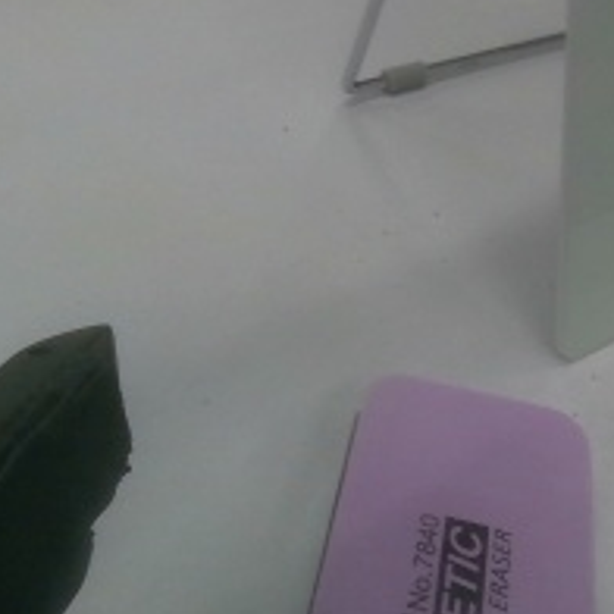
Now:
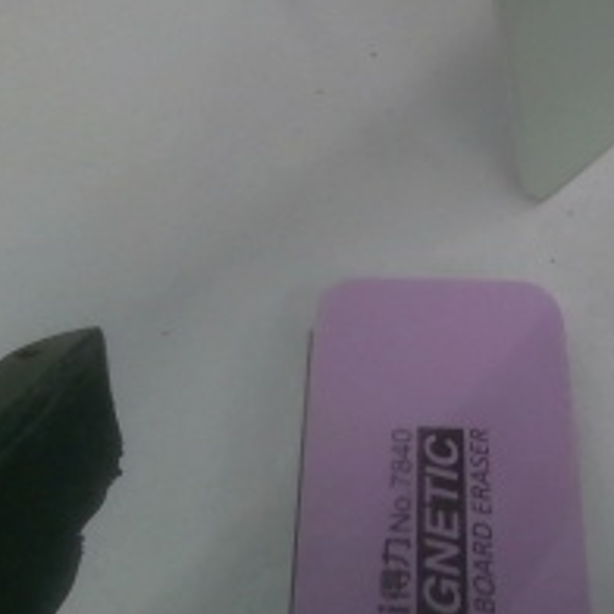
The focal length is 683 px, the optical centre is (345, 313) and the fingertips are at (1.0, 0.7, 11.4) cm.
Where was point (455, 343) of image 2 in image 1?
[490, 448]
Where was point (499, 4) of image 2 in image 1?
[568, 181]
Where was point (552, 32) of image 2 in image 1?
[605, 214]
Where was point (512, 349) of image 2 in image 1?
[542, 464]
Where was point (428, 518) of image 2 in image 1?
[446, 603]
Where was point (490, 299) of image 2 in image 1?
[525, 417]
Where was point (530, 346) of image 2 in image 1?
[559, 464]
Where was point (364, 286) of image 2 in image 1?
[413, 382]
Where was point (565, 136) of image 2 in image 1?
[599, 308]
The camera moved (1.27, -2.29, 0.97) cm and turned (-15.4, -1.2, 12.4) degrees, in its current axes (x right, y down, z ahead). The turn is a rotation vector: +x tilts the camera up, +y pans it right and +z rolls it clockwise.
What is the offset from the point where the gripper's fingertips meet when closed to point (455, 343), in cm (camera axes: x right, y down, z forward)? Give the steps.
Same point in image 1: (490, 448)
Lens distortion: small
Corrected for the turn = (490, 448) rotated by (15.4, 1.2, -12.4) degrees = (509, 229)
Disparity in y = 229 - 343 = -114 px
Pixels from centre = 229 - 313 = -84 px
Depth = (focal length · move down - pixels from centre · move ahead) / disparity = (683 · (-2.29) - (-84) · 0.97) / (-114) = (-1564.07 - (-81.48)) / (-114) = -1482.59 / (-114) = 13.0 cm
Right of the camera = (x - centre x) · depth / focal length = (455 - 345) · 13.0 / 683 = 2.1 cm
Down from the camera = (y - centre y) · depth / focal length = (343 - 313) · 13.0 / 683 = 0.6 cm
Offset = (right, down, depth) - fingertips = (2.1, 0.6, 13.0) - (1.0, 0.7, 11.4) = (1.1, -0.1, 1.6) cm
Between the fingers? no
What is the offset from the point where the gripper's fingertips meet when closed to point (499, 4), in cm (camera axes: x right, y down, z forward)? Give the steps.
Same point in image 1: (568, 181)
Lens distortion: small
Corrected for the turn = (568, 181) rotated by (15.4, 1.2, -12.4) degrees = (550, -80)
Disparity in y = -80 - 4 = -84 px
Pixels from centre = -80 - 313 = -393 px
Depth = (focal length · move down - pixels from centre · move ahead) / disparity = (683 · (-2.29) - (-393) · 0.97) / (-84) = (-1564.07 - (-381.21)) / (-84) = -1182.86 / (-84) = 14.1 cm
Right of the camera = (x - centre x) · depth / focal length = (499 - 345) · 14.1 / 683 = 3.2 cm
Down from the camera = (y - centre y) · depth / focal length = (4 - 313) · 14.1 / 683 = -6.4 cm
Offset = (right, down, depth) - fingertips = (3.2, -6.4, 14.1) - (1.0, 0.7, 11.4) = (2.2, -7.1, 2.7) cm
Between the fingers? no
